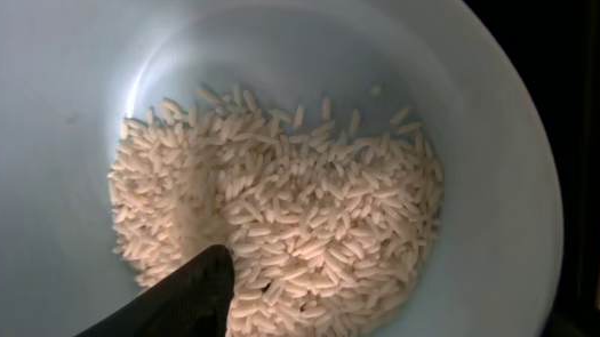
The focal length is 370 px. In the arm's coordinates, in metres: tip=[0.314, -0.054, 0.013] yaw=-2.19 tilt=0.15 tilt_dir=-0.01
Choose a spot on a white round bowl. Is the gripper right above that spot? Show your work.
White round bowl: pixel (138, 11)
Where the gripper would land: (353, 258)
Gap right in the image ≈ -0.057 m
Gap up in the image ≈ 0.060 m
Image right, in the arm's axes = (cos(yaw), sin(yaw)) = (cos(-2.19), sin(-2.19)) = (-0.580, -0.814)
Image up, in the arm's axes = (-sin(yaw), cos(yaw)) = (0.814, -0.580)
Move = gap right * image right + gap up * image up = -0.057 * (-0.580, -0.814) + 0.060 * (0.814, -0.580) = (0.082, 0.012) m
Target = tip + move = (0.314, -0.054) + (0.082, 0.012) = (0.396, -0.042) m
Distance to move = sqrt(0.082^2 + 0.012^2) = 0.083 m
Lined up (within 0.02 m)? 0.083 >= 0.02, so no
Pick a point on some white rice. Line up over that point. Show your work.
White rice: pixel (319, 213)
Where the gripper would land: (353, 258)
Gap right in the image ≈ -0.009 m
Gap up in the image ≈ 0.011 m
Image right, in the arm's axes = (cos(yaw), sin(yaw)) = (cos(-2.19), sin(-2.19)) = (-0.580, -0.814)
Image up, in the arm's axes = (-sin(yaw), cos(yaw)) = (0.814, -0.580)
Move = gap right * image right + gap up * image up = -0.009 * (-0.580, -0.814) + 0.011 * (0.814, -0.580) = (0.014, 0.001) m
Target = tip + move = (0.314, -0.054) + (0.014, 0.001) = (0.328, -0.053) m
Distance to move = sqrt(0.014^2 + 0.001^2) = 0.014 m
Lined up to begin with (within 0.02 m)? 0.014 < 0.02, so yes
